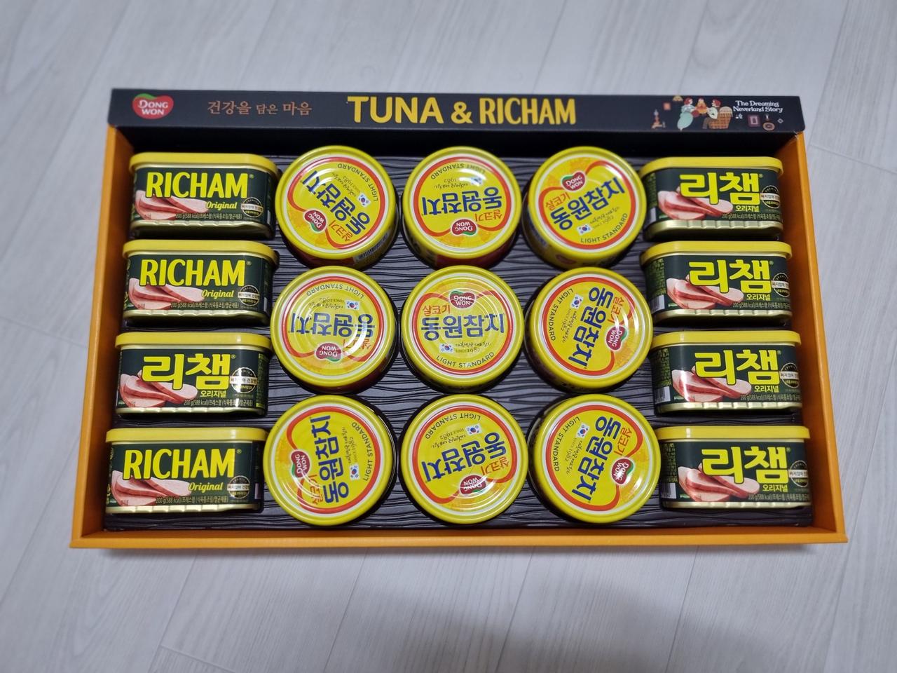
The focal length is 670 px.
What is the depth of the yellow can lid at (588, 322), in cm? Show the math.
Endpoints: (526, 329), (653, 329)
True size ≈ 8.5 cm
Apparent size = 653 − 526 = 127 px
Depth = focal length × true size / apparent size = 670 × 8.5 / 127 = 44.8 cm
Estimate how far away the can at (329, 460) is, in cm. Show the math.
Endpoints: (263, 460), (395, 460)
True size ≈ 8.6 cm
Apparent size = 395 − 263 = 132 px
Depth = focal length × true size / apparent size = 670 × 8.6 / 132 = 43.7 cm
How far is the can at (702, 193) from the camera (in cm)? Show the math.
Endpoints: (646, 199), (781, 196)
True size ≈ 9.6 cm
Apparent size = √((781 − 646)² + (199 − 196)²) = 135 px
Depth = focal length × true size / apparent size = 670 × 9.6 / 135 = 47.6 cm
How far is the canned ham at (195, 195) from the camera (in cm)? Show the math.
Endpoints: (132, 192), (274, 196)
True size ≈ 10.5 cm
Apparent size = √((274 − 132)² + (196 − 192)²) = 142 px
Depth = focal length × true size / apparent size = 670 × 10.5 / 142 = 49.5 cm
